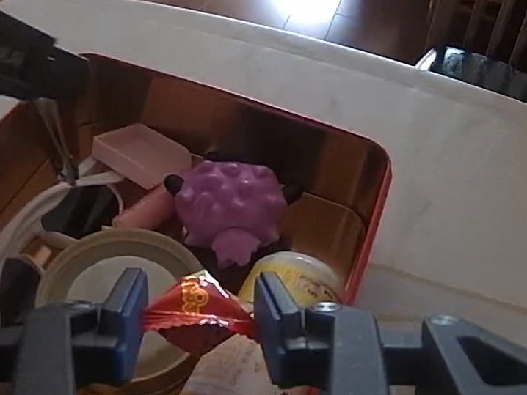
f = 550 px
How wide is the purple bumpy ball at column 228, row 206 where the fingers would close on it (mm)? 49 mm.
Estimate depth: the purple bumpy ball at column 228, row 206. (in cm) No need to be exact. 24 cm.
